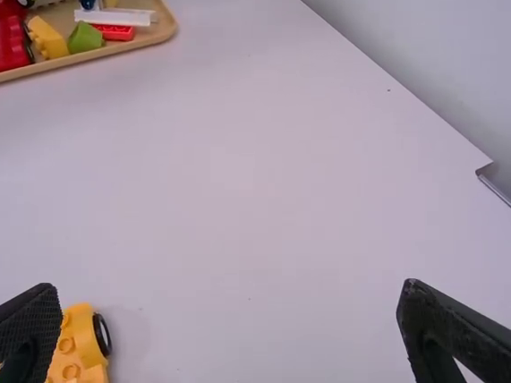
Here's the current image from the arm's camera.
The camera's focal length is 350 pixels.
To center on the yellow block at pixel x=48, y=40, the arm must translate left.
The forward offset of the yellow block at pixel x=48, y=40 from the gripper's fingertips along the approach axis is 14 inches.
